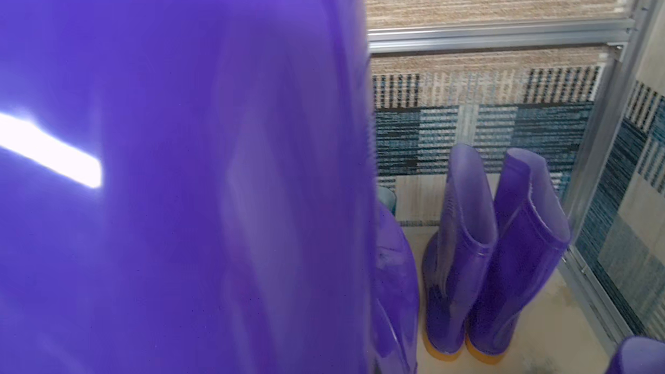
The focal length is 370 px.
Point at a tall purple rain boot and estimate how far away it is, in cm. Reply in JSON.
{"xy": [461, 247], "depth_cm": 39.6}
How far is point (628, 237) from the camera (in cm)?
61.3
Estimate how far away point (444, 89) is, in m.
0.658
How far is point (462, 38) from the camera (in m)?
0.585
